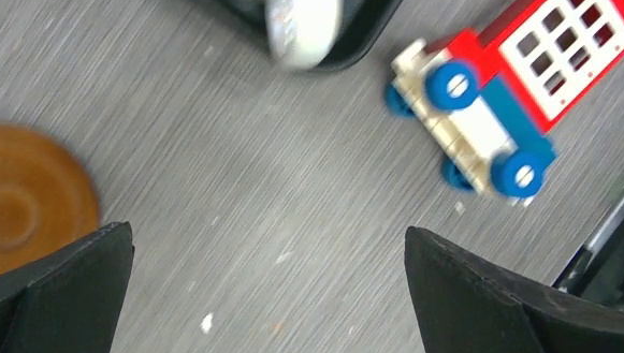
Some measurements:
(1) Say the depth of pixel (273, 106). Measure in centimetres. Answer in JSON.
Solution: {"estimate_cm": 28.8}
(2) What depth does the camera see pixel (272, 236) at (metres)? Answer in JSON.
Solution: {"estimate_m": 0.299}
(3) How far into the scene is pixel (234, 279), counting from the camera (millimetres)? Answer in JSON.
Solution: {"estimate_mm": 297}
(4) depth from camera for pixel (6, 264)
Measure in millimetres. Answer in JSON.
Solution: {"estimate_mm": 256}
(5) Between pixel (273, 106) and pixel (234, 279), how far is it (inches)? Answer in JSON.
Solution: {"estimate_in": 4.5}
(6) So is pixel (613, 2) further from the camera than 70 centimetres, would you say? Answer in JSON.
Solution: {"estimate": false}
